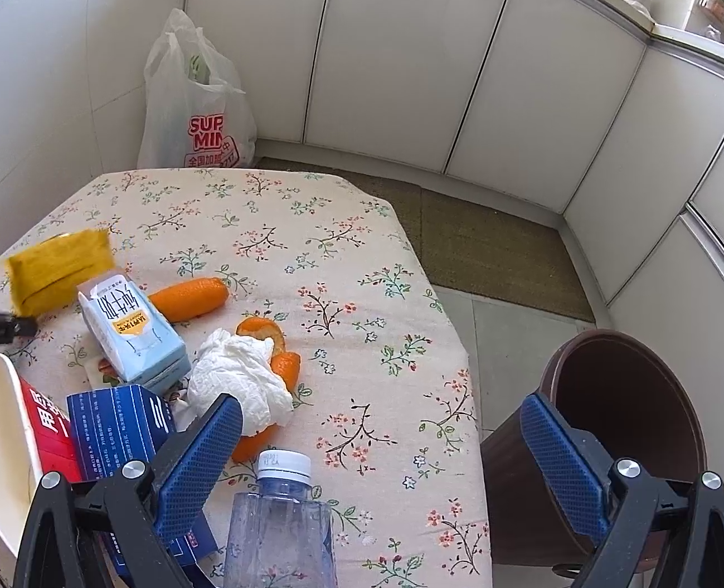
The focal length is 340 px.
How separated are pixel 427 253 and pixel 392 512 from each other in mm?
661

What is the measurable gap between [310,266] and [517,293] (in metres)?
0.600

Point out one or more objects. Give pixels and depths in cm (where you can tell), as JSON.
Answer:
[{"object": "brown bin", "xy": [618, 429], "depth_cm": 34.0}, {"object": "crushed clear bottle", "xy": [281, 540]}, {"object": "wrapper", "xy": [58, 270]}]

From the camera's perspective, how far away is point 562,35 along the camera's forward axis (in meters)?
0.551

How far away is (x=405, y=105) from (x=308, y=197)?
0.544 meters

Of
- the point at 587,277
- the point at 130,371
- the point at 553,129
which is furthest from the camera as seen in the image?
the point at 587,277

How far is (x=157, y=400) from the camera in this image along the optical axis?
180mm

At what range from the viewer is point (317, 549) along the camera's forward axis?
0.142 m

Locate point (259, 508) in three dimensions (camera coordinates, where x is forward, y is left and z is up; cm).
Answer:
(14.8, 5.5, -11.0)

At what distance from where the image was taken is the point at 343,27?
644 mm

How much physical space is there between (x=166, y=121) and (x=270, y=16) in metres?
0.360

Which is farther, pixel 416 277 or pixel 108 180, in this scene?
pixel 108 180

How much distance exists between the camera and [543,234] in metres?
0.976

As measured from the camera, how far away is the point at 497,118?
30.08 inches

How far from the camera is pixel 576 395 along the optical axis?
0.366 metres

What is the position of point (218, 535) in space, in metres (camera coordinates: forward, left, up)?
(0.165, 0.094, -0.151)

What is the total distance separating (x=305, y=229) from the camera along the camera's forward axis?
374 millimetres
